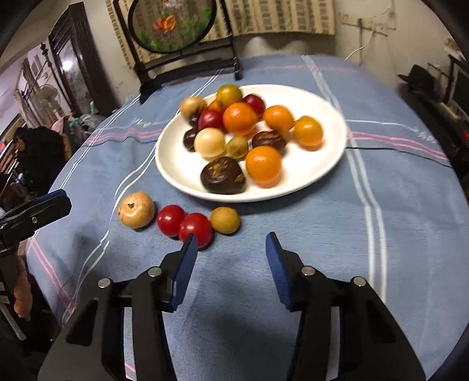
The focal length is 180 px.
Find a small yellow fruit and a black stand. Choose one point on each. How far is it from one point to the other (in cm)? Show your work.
Small yellow fruit: at (224, 220), depth ~ 15.4 cm
Black stand: at (182, 44), depth ~ 40.9 cm
Offset across the image ~ 51.1 cm
Depth offset = 40.9 - 15.4 = 25.5 cm
Total distance = sqrt(offset across the image**2 + depth offset**2) = sqrt(51.1**2 + 25.5**2) = 57.1 cm
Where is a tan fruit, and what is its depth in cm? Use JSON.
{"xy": [136, 210], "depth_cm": 17.5}
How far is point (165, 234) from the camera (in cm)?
16.5
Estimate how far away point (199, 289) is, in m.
0.136
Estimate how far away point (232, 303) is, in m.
0.125
